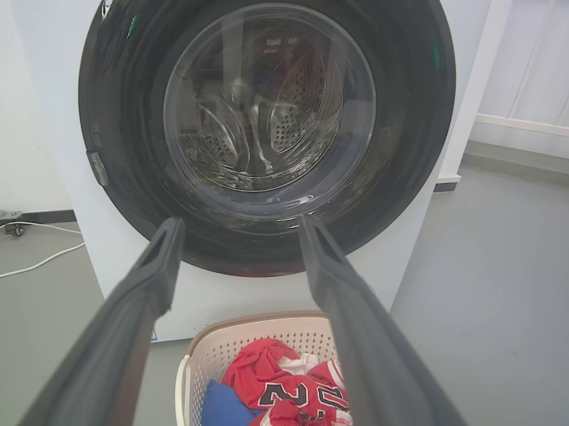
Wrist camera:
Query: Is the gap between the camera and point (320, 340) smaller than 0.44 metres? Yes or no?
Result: no
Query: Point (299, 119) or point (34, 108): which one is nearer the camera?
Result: point (299, 119)
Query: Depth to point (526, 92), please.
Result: 1.435 metres
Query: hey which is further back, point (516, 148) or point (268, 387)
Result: point (516, 148)
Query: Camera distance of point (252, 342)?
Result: 0.555 metres
